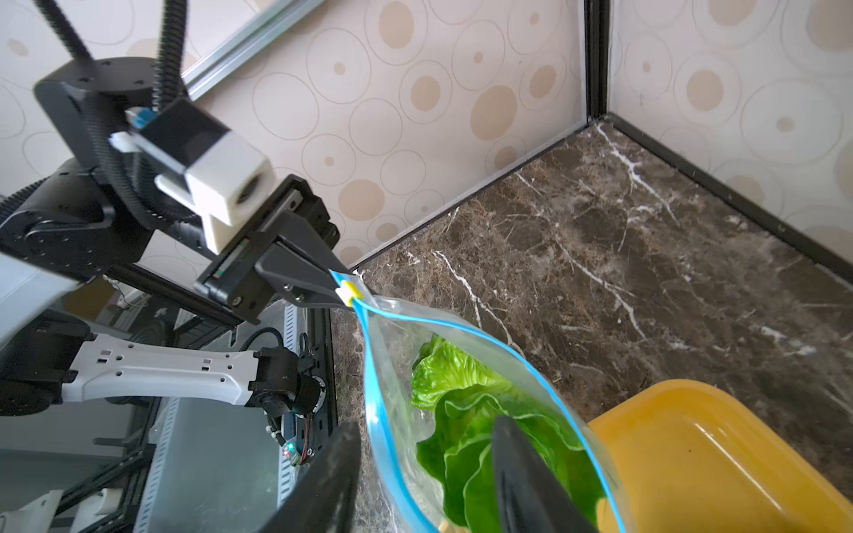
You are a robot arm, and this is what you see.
Relative to the jaws and in their own frame, the yellow tray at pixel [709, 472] is 12 inches right, 9 inches down and 5 inches forward.
